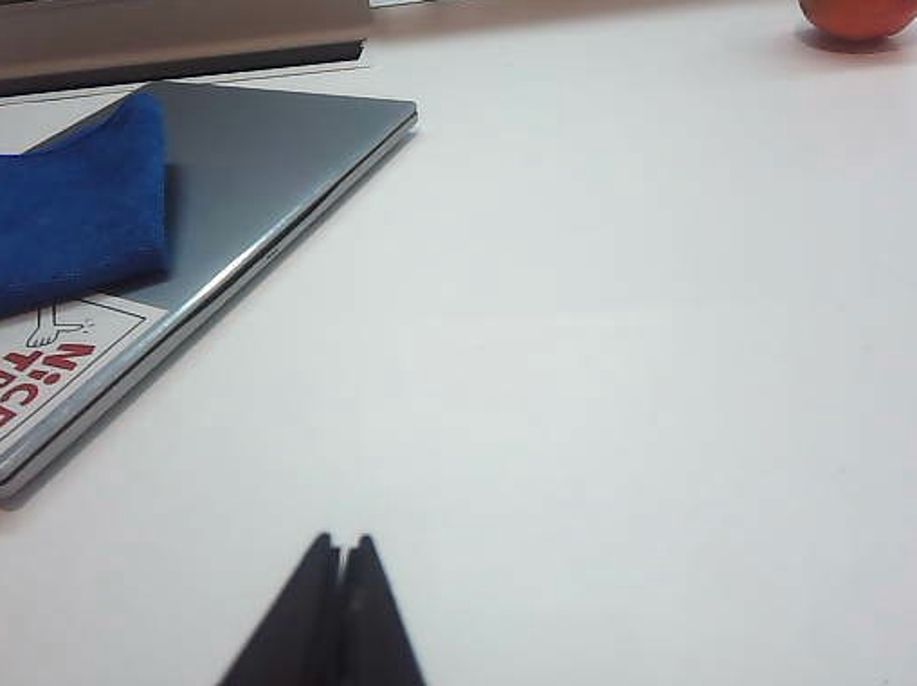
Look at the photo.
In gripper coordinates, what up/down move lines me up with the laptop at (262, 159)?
Go 0.122 metres down.

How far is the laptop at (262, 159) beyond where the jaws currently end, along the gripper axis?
Roughly 0.370 metres.

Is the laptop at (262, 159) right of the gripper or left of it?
Left, no doubt.

